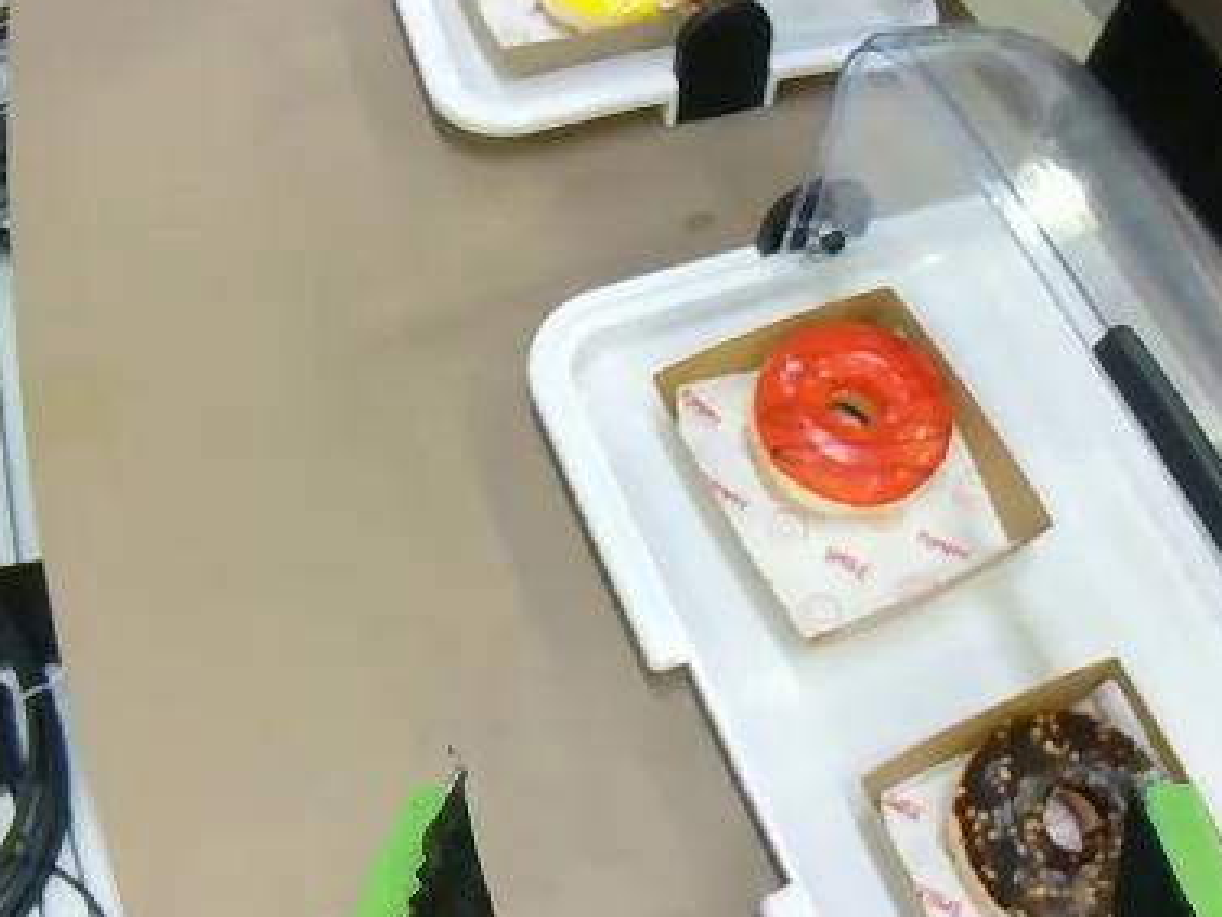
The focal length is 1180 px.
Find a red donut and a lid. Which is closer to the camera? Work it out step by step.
Red donut: at (849, 401), depth ≈ 53.5 cm
Lid: at (957, 118), depth ≈ 41.0 cm
Compare the depths: 41.0 < 53.5
Closer: lid
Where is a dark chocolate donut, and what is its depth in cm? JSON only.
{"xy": [1051, 759], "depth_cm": 45.2}
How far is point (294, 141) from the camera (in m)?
0.587
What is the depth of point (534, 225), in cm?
58.1
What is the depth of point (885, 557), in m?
0.513
